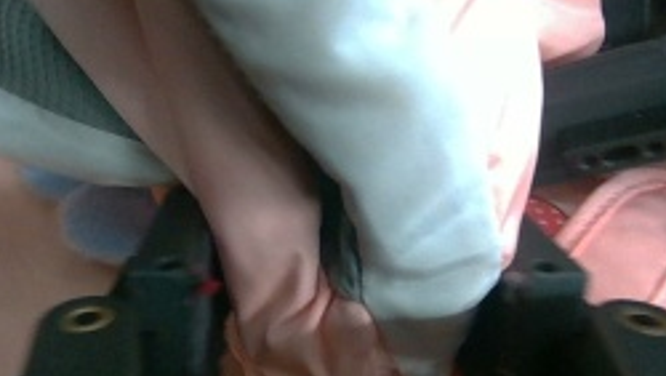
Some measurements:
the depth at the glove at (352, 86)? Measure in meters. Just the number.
0.064
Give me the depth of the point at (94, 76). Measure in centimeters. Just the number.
8.0
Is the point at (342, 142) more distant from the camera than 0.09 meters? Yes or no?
No.
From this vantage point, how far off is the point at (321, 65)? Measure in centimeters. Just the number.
6.2
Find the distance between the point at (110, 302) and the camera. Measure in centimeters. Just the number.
7.1
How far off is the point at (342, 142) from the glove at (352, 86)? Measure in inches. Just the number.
0.3
